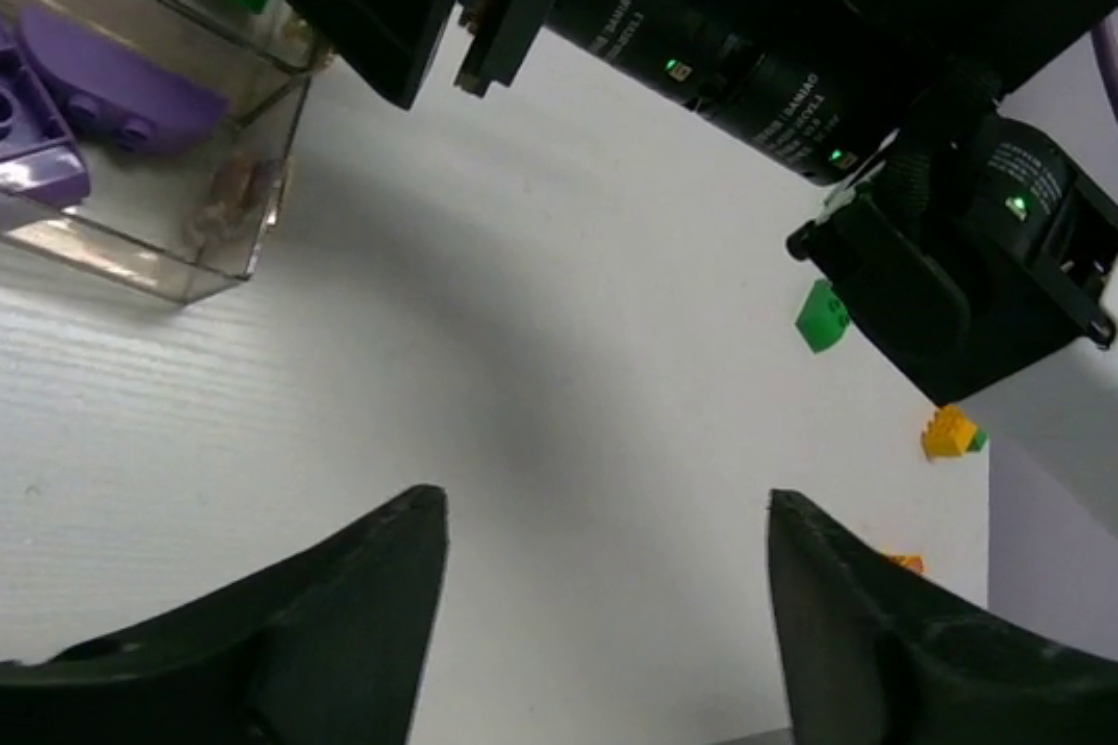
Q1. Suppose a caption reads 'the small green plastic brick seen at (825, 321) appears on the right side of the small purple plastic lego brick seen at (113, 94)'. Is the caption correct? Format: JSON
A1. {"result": "yes"}

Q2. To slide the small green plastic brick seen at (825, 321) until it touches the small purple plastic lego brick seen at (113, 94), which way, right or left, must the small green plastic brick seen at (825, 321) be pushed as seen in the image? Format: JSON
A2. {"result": "left"}

